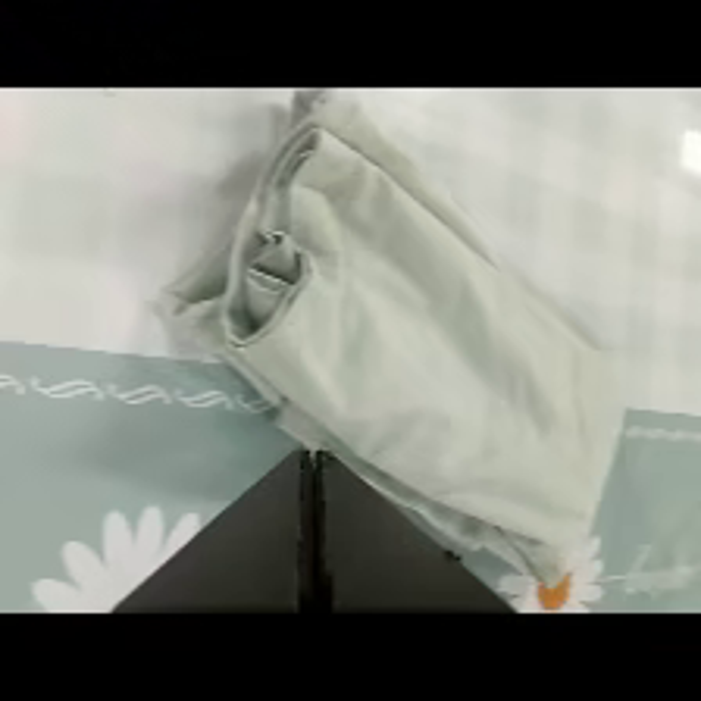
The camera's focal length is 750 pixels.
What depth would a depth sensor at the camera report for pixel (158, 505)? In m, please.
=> 0.360
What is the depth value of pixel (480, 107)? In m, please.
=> 0.500
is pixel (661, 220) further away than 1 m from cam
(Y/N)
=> N
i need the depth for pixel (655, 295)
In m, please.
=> 0.622
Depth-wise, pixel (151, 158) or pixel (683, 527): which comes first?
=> pixel (151, 158)
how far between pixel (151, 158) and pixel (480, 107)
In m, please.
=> 0.242
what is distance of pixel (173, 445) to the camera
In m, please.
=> 0.366
